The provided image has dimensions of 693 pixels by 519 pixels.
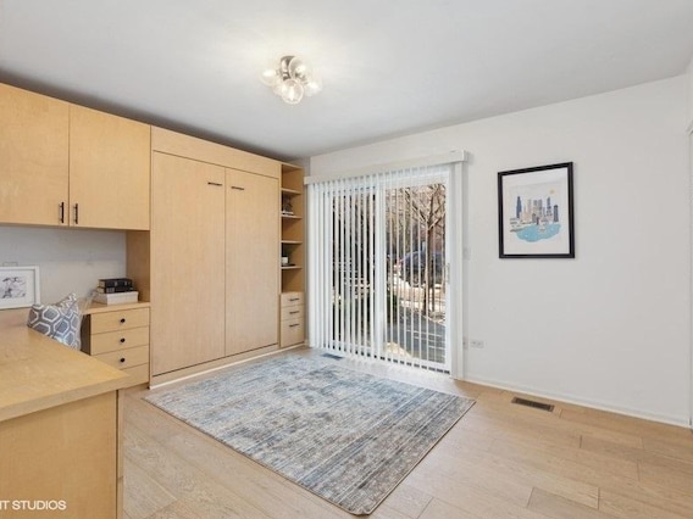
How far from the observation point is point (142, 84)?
2.66 m

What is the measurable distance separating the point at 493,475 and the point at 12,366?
7.14 ft

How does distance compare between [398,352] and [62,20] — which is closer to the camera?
[62,20]

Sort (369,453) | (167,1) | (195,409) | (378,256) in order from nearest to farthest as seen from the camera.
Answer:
(167,1)
(369,453)
(195,409)
(378,256)

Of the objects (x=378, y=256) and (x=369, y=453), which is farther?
(x=378, y=256)

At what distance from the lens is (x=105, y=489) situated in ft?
3.47

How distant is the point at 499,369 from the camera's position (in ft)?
10.3

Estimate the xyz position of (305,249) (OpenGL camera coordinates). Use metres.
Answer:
(-0.52, 0.13, -4.60)

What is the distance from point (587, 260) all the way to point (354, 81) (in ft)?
7.24

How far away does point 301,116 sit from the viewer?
3231mm

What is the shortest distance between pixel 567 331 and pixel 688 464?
1.04m

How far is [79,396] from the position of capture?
1.01m

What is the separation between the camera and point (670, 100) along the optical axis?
2449mm

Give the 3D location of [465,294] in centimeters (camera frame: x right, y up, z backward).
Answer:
(111, -32, -333)

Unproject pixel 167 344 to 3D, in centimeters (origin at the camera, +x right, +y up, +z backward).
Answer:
(-161, -77, -328)

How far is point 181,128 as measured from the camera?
3.59 metres

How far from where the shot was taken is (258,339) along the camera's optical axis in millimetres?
4036

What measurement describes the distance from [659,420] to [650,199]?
1.55m

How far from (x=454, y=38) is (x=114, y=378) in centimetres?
229

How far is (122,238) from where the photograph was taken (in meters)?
3.52

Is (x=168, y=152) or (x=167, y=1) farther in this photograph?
(x=168, y=152)

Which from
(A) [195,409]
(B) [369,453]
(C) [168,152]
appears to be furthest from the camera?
(C) [168,152]

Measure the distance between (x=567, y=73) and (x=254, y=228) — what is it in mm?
3119
